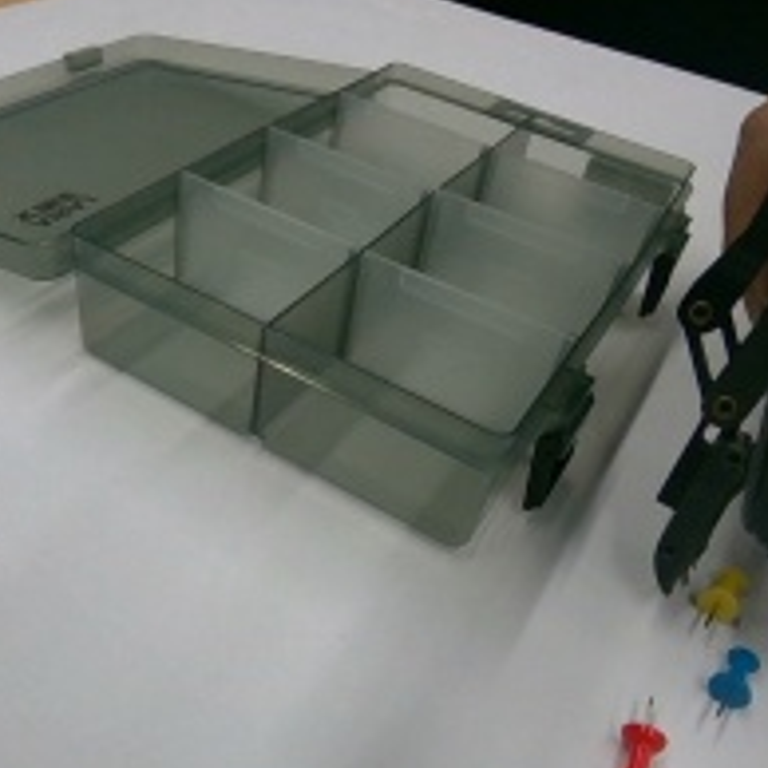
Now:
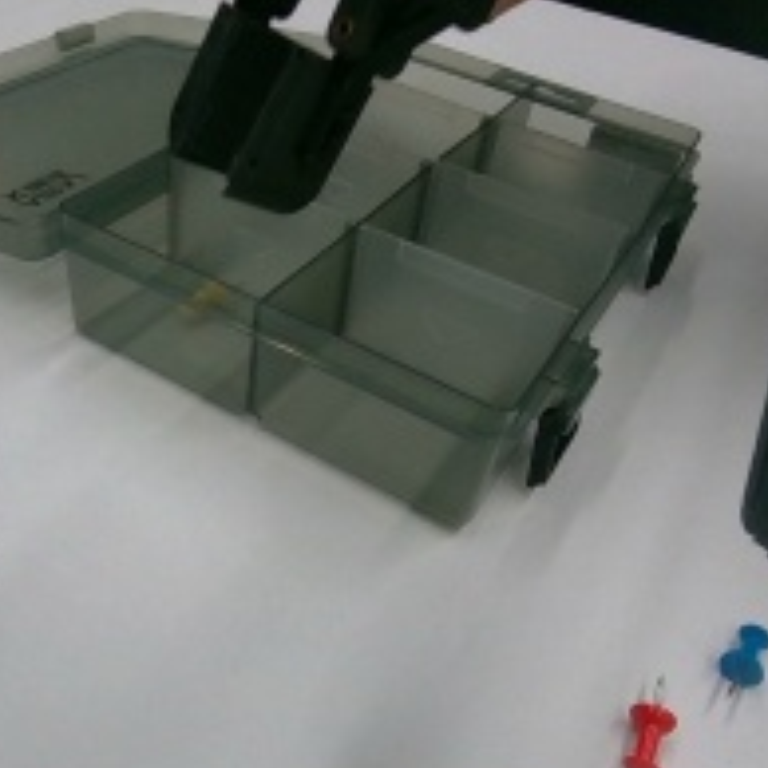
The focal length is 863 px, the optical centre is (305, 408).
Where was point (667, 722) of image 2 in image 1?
[658, 742]
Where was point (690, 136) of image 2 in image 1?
[683, 168]
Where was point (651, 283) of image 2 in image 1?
[645, 311]
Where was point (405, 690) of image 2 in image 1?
[403, 707]
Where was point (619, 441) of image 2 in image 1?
[613, 466]
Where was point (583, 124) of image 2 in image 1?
[581, 156]
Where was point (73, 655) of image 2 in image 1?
[78, 668]
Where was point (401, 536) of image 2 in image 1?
[399, 556]
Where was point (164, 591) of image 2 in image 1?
[168, 607]
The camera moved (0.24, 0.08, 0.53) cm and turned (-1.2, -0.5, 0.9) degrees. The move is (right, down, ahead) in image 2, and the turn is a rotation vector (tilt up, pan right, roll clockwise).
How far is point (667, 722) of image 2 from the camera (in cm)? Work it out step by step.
In image 1: (658, 742)
Lens distortion: small
With the camera's turn undone = (658, 742) rotated by (1.2, 0.5, -0.9) degrees = (669, 717)
Disparity in y = 717 - 722 = -5 px, too small to triangulate
Depth by eye ≈ 17.3 cm
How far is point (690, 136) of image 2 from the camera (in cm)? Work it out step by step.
In image 1: (683, 168)
Lens distortion: small
With the camera's turn undone = (683, 168) rotated by (1.2, 0.5, -0.9) degrees = (690, 141)
Disparity in y = 141 - 136 = 5 px, too small to triangulate
Depth by eye ≈ 31.1 cm
